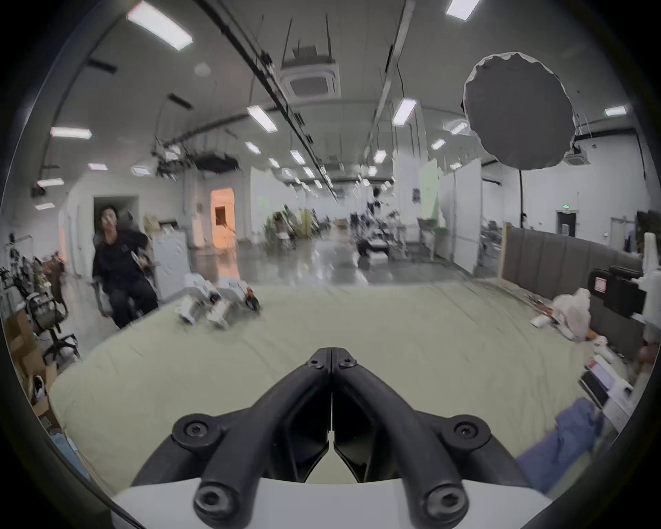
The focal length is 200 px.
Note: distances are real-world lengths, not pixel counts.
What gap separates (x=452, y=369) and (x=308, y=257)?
416.7 centimetres

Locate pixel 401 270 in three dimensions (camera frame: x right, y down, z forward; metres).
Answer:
(1.195, 0.090, 3.170)

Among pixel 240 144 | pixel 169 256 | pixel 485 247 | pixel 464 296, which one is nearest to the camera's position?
pixel 464 296

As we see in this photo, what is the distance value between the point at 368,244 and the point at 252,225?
4.371 meters

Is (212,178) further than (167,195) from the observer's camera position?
Yes

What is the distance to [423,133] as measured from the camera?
16.048 feet

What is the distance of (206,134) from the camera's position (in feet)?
15.772

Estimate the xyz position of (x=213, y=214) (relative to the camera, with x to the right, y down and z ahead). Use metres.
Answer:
(-4.413, -1.906, 6.320)

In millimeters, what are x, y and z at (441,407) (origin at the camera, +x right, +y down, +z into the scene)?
(223, 288, 284)

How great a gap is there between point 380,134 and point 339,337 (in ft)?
23.720

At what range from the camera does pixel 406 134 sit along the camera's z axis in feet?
16.547

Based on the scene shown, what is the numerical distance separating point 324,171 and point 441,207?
511.5 centimetres

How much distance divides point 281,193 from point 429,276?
20.772 ft

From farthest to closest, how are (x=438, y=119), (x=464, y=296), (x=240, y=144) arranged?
(x=240, y=144) → (x=438, y=119) → (x=464, y=296)

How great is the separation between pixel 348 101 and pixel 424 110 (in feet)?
8.709

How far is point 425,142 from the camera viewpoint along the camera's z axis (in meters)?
4.961

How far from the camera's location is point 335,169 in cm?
727.7

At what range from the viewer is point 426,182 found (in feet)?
12.373

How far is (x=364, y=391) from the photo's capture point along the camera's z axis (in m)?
0.068

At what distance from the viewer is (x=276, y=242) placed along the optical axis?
219.58 inches

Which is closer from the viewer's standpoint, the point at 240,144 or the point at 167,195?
the point at 167,195

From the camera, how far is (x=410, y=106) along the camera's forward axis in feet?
9.887

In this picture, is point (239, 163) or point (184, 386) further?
point (239, 163)
